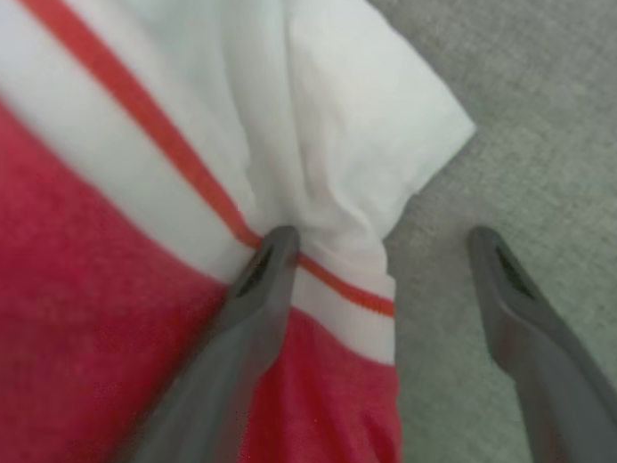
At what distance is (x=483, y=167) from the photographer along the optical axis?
0.291 ft

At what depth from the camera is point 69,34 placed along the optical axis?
3.56 inches

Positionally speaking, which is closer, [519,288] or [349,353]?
[519,288]

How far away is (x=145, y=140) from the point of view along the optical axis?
95mm

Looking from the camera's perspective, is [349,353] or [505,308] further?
[349,353]

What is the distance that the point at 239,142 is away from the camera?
94 millimetres

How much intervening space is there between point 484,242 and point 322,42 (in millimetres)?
53

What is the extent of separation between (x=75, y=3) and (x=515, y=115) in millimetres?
91

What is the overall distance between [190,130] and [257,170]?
1.6 centimetres

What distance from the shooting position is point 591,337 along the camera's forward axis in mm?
96

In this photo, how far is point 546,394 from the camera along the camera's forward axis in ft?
0.21

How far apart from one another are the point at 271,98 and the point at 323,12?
0.02 meters

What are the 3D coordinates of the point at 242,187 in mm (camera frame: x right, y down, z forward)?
(-14, -10, 97)

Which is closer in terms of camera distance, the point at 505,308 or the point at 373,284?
the point at 505,308

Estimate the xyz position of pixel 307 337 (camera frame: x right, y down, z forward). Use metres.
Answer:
(0.000, 0.024, 0.102)

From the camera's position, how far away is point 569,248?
0.298 ft

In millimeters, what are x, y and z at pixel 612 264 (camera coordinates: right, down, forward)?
(70, 8, 91)

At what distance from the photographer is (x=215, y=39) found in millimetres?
89

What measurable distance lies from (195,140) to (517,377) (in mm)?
79

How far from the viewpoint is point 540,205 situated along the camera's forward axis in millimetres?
89

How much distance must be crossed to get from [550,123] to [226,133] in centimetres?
6.9
